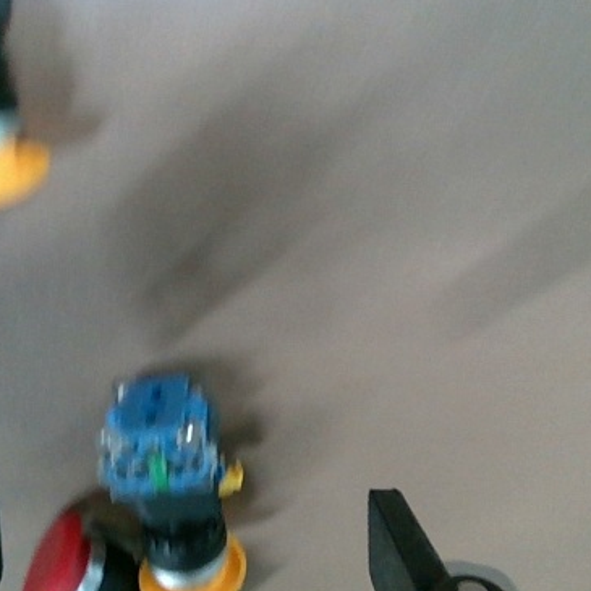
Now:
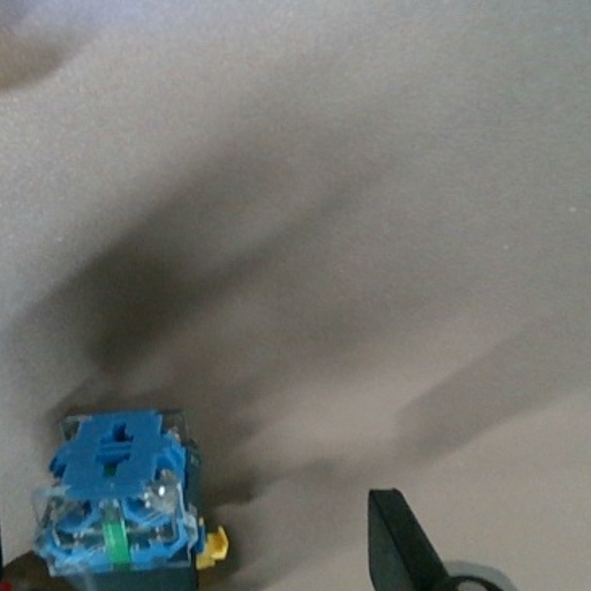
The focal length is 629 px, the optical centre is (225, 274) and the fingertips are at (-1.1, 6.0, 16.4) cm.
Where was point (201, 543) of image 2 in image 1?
[221, 473]
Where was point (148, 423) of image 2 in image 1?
[177, 384]
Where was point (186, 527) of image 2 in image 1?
[208, 460]
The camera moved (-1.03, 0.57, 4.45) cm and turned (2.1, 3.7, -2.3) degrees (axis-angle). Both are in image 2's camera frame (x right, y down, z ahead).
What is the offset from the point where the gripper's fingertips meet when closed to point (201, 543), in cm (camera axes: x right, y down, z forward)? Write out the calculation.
Same point in image 1: (221, 473)
Lens distortion: small
With the camera's turn undone = (221, 473) rotated by (-2.1, -3.7, 2.3) degrees = (171, 498)
Shift in y = 498 - 543 = -45 px
Pixels from centre = 498 - 274 = 224 px
Depth = (focal length * move down - pixels from centre * move ahead) / shift = (629 * 0.57 - 224 * 4.45) / (-45) = (358.53 - 996.8) / (-45) = -638.27 / (-45) = 14.2 cm
Right of the camera = (x - centre x) * depth / focal length = (201 - 225) * 14.2 / 629 = -0.5 cm
Down from the camera = (y - centre y) * depth / focal length = (543 - 274) * 14.2 / 629 = 6.1 cm
From the fingertips = (right, down, depth) - fingertips = (-0.5, 6.1, 14.2) - (-1.1, 6.0, 16.4) = (0.6, 0.1, -2.2) cm
Would closing now pinch that exact spot? yes
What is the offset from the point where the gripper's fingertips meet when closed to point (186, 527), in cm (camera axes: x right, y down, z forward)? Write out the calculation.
Same point in image 1: (208, 460)
Lens distortion: small
With the camera's turn undone = (208, 460) rotated by (-2.1, -3.7, 2.3) degrees = (159, 485)
Shift in y = 485 - 527 = -42 px
Pixels from centre = 485 - 274 = 211 px
Depth = (focal length * move down - pixels from centre * move ahead) / shift = (629 * 0.57 - 211 * 4.45) / (-42) = (358.53 - 938.95) / (-42) = -580.42 / (-42) = 13.8 cm
Right of the camera = (x - centre x) * depth / focal length = (186 - 225) * 13.8 / 629 = -0.9 cm
Down from the camera = (y - centre y) * depth / focal length = (527 - 274) * 13.8 / 629 = 5.6 cm
From the fingertips = (right, down, depth) - fingertips = (-0.9, 5.6, 13.8) - (-1.1, 6.0, 16.4) = (0.2, -0.4, -2.6) cm
Would closing now pinch that exact spot? maybe
